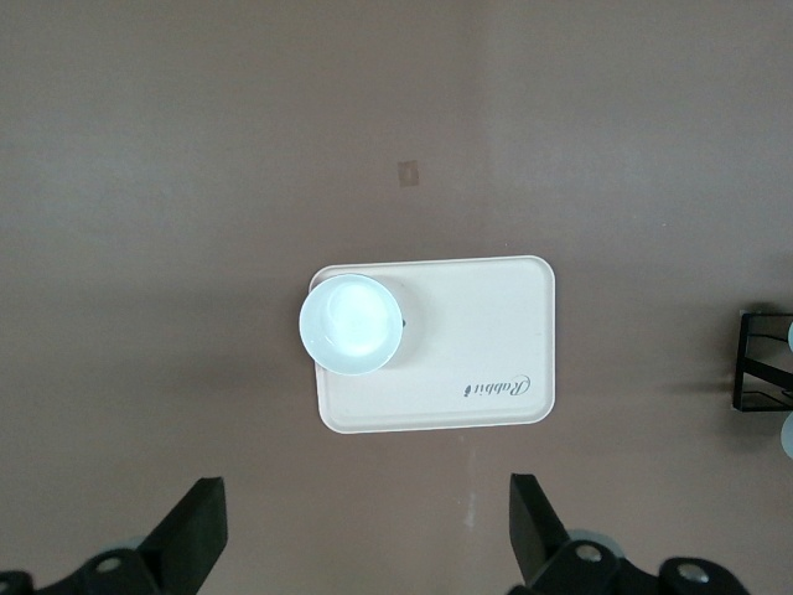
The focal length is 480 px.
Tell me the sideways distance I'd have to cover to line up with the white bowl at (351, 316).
For the white bowl at (351, 316): 5.1 cm to the left.
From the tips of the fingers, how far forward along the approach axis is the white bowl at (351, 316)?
About 42.9 cm along the axis.
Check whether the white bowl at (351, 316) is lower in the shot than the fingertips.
No.
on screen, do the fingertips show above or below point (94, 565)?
The fingertips appear above point (94, 565) in the 2D image.
